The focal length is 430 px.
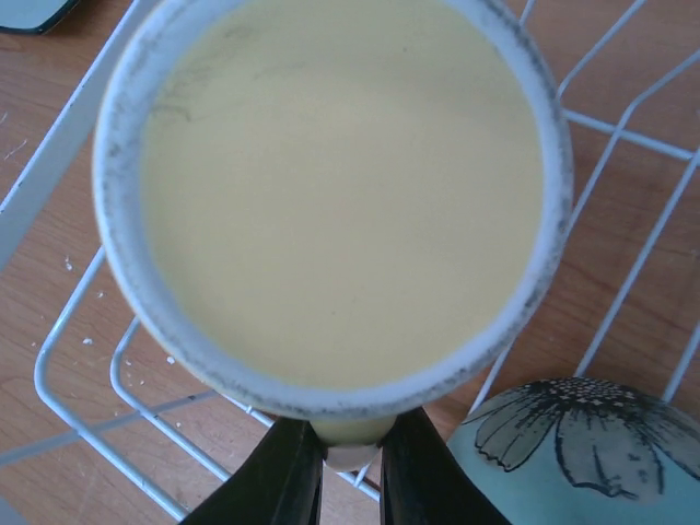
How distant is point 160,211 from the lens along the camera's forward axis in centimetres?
6.1

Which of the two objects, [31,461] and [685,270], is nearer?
[685,270]

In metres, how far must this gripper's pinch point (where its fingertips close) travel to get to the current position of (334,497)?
0.125

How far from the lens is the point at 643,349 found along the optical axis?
180 millimetres

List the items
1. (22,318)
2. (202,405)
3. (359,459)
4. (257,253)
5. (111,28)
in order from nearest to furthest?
1. (257,253)
2. (359,459)
3. (202,405)
4. (22,318)
5. (111,28)

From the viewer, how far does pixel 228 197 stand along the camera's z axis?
0.200ft

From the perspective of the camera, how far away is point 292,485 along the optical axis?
0.189 ft

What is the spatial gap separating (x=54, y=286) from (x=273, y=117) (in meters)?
0.263

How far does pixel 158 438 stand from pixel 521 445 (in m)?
0.179

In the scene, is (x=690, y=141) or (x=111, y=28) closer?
(x=690, y=141)

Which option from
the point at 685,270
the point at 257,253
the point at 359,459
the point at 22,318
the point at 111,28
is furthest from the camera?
the point at 111,28

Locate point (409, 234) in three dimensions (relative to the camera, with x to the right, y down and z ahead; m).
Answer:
(0.008, -0.004, 0.060)

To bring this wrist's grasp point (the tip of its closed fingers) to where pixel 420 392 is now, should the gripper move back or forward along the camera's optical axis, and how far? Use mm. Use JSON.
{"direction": "back", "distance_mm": 38}

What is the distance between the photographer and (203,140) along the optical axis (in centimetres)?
6.2

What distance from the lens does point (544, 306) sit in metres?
0.193

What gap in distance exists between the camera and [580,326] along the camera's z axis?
0.615ft

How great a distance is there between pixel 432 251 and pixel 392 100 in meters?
0.023

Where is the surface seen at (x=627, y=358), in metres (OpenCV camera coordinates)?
(0.118, 0.042, 0.180)

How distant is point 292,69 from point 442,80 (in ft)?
0.072

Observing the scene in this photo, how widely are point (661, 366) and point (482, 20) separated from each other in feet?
0.585

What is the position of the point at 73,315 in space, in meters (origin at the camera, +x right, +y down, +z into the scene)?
(-0.163, 0.033, 0.251)

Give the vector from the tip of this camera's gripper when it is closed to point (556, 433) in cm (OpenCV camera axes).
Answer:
(6.8, 2.5, 4.6)

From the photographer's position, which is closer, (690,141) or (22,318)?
(690,141)

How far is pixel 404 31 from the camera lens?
0.062m

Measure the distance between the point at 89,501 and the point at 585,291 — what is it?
270 mm

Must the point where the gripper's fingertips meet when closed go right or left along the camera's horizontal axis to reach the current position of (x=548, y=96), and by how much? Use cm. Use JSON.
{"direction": "right", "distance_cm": 2.8}

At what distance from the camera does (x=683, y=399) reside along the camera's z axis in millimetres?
172
